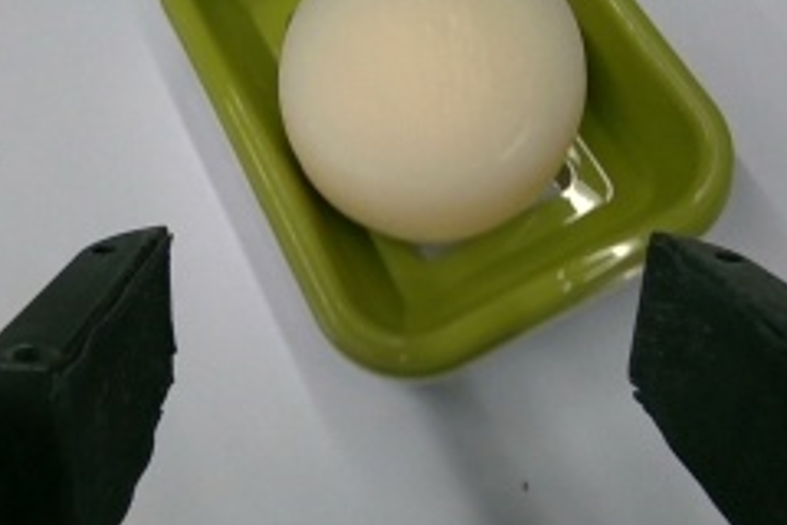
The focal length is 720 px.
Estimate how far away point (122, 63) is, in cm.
21.1
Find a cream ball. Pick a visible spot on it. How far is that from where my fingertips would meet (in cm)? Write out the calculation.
Where the fingertips would meet: pixel (389, 261), depth ≈ 11.2 cm
Cream ball: pixel (434, 83), depth ≈ 14.6 cm
Ahead = object depth - fingertip depth = 14.6 - 11.2 = 3.4 cm
Right of the fingertips ≈ 1.2 cm
Down from the fingertips ≈ -3.4 cm
Straight-line distance = √(ahead² + right² + down²) = √(3.4² + 1.2² + (-3.4)²) = 5.0 cm
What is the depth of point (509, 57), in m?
0.15
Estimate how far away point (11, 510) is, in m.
0.07
